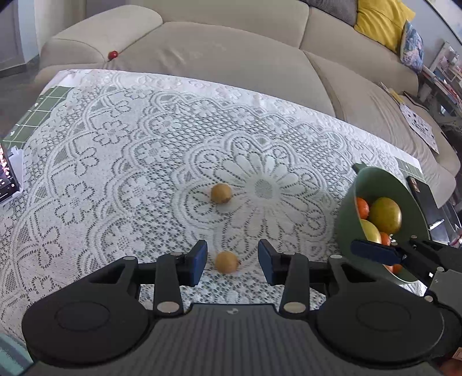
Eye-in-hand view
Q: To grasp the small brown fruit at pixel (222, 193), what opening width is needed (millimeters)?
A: Approx. 27mm.
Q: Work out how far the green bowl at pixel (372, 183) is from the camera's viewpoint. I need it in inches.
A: Approx. 12.4in.
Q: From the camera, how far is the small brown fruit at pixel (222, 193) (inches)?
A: Approx. 10.9in.
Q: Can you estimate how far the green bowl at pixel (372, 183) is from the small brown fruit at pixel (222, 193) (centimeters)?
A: Approx. 25.9cm.
